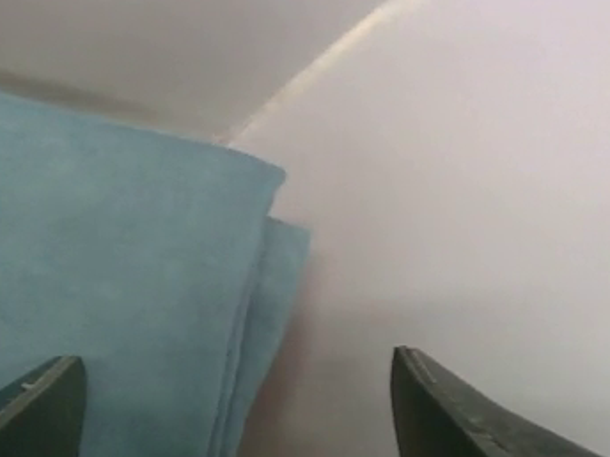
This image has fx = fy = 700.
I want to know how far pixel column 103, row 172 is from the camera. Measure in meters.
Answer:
0.160 m
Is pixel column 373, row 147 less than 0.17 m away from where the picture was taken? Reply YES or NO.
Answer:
NO
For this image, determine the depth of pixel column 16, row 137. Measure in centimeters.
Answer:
15.5 cm
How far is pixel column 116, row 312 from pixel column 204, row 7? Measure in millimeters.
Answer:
115 mm
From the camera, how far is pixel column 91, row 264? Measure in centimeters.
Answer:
15.8 cm
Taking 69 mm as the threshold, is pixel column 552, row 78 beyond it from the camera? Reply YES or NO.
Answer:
YES
